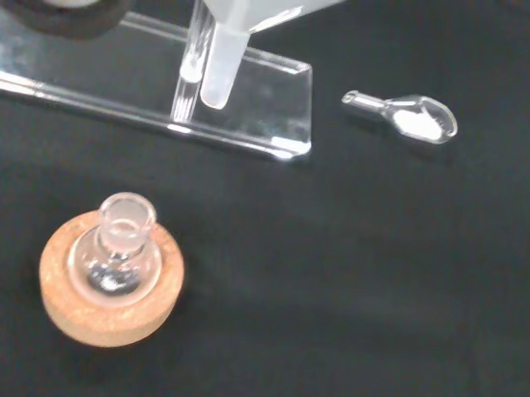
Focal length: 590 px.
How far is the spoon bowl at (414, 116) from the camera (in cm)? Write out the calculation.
True span ≈ 10.8 cm
Edges: (343, 97), (457, 128)
Span in pixels = √((457 - 343)² + (128 - 97)²) = 118 px
Depth = focal length × true span / span in pixels = 590 × 10.8 / 118 = 54.0 cm
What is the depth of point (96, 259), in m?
0.329
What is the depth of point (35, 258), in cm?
36.0
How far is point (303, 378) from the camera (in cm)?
38.4
